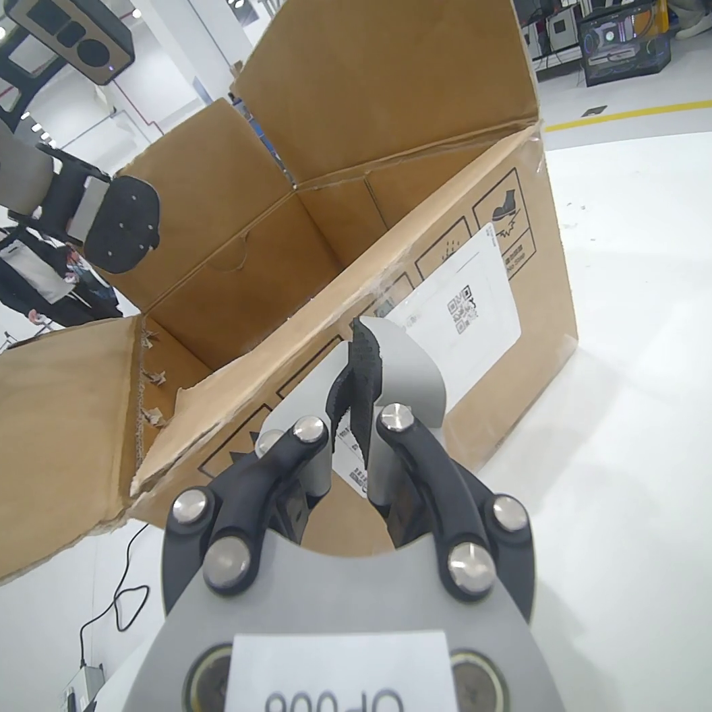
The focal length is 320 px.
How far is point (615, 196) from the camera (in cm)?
32.2
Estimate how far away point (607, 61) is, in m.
2.009
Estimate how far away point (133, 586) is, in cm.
115.4
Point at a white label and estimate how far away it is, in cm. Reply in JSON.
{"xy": [391, 671], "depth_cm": 4.5}
